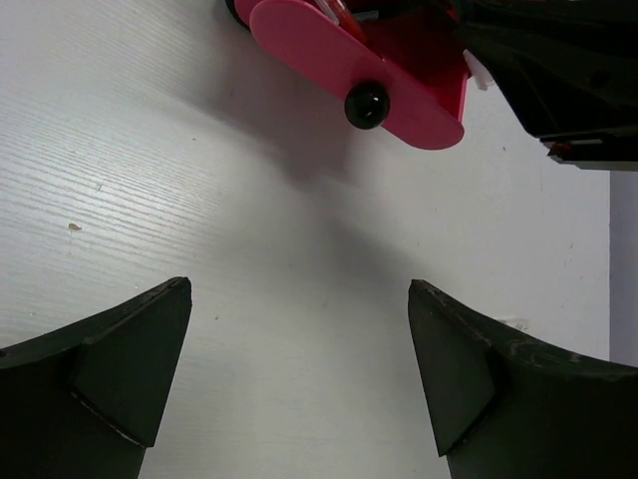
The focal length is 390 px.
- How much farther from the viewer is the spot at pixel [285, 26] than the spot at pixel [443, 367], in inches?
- 4.6 in.
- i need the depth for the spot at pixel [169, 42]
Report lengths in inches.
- 11.1 in.
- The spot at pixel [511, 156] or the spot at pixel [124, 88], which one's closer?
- The spot at pixel [124, 88].
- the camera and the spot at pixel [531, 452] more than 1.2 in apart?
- Yep.
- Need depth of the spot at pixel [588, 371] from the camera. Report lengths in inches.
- 2.4 in.
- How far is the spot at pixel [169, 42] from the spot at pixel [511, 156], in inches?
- 18.7 in.
